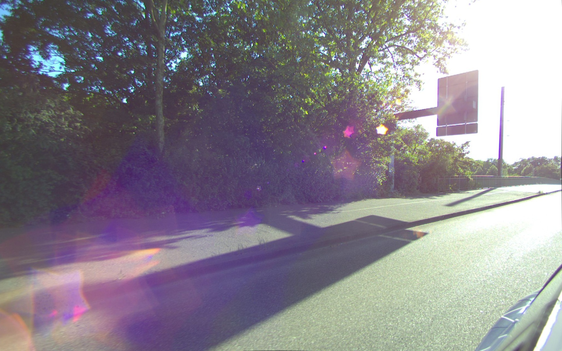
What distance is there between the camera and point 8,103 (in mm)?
6679

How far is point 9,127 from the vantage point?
6.94 meters

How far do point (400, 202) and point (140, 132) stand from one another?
34.8 ft

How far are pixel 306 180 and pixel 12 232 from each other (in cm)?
881

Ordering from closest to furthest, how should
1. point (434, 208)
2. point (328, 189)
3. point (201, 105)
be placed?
1. point (201, 105)
2. point (434, 208)
3. point (328, 189)

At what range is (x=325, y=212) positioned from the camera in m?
9.31

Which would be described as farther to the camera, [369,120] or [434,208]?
[369,120]

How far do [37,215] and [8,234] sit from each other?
1.21 metres

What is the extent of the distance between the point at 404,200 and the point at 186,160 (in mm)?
9795

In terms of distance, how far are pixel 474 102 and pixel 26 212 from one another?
56.6ft

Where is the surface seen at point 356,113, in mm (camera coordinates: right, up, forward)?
(3769, 2694, 13917)

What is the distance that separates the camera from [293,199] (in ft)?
37.3

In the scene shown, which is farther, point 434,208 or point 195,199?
point 434,208

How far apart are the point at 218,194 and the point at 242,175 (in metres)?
1.00

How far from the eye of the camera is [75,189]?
701 centimetres

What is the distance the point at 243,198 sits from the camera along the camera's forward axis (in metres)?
9.85

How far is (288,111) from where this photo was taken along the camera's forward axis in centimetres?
1056

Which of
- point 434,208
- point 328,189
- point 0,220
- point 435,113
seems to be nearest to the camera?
point 0,220

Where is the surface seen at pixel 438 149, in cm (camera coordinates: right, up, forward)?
(1269, 174, 2286)

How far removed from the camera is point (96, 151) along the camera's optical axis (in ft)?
29.8

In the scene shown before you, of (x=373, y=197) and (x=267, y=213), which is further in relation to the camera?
(x=373, y=197)

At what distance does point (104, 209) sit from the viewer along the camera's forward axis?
292 inches

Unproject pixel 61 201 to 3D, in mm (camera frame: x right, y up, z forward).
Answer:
(-5313, -684, 7159)
